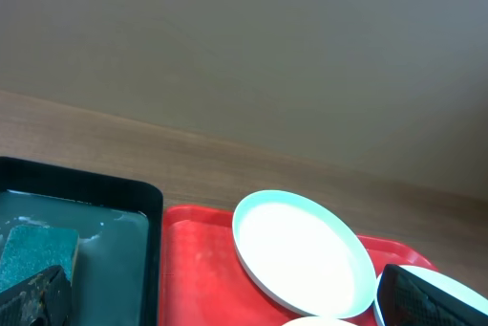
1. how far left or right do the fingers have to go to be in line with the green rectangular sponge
Left: 15.1 centimeters
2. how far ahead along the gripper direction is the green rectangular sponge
12.9 centimeters
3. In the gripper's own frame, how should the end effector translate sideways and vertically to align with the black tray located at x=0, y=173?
Left: 23.4 centimeters, then down: 7.0 centimeters
